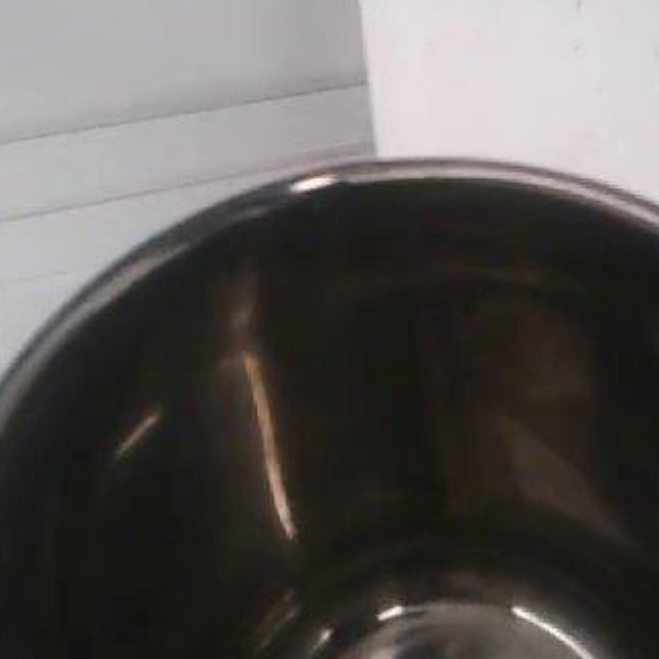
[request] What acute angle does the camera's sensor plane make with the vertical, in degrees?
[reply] 17°
